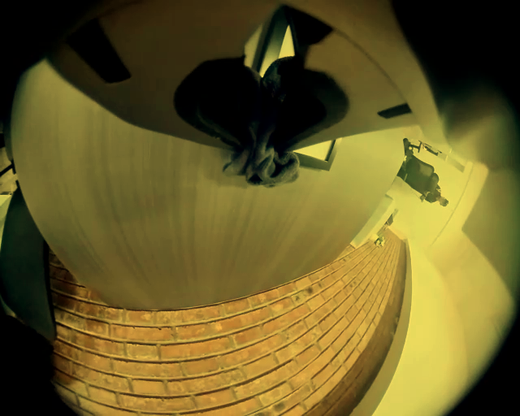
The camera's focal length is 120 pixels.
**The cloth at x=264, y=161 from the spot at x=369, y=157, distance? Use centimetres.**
33.5 cm

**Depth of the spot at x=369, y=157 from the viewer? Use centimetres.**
24.6 cm

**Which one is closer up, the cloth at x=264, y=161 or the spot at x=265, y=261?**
the cloth at x=264, y=161

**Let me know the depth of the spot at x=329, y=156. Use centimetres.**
18.2 cm

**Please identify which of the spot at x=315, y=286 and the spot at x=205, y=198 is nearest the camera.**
the spot at x=205, y=198

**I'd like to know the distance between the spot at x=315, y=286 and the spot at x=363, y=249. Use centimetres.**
95.9 cm

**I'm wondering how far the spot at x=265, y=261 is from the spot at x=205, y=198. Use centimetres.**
24.1 cm

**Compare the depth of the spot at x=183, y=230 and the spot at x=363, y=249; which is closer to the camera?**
the spot at x=183, y=230

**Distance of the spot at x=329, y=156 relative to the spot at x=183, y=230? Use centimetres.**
26.1 cm

